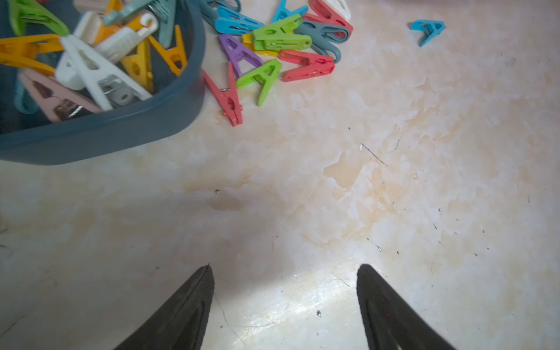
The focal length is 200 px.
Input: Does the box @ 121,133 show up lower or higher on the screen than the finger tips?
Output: higher
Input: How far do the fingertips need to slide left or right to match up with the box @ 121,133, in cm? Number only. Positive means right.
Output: -9.7
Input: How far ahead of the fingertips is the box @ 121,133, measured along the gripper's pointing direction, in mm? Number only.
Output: 54
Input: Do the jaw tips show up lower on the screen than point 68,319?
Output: no
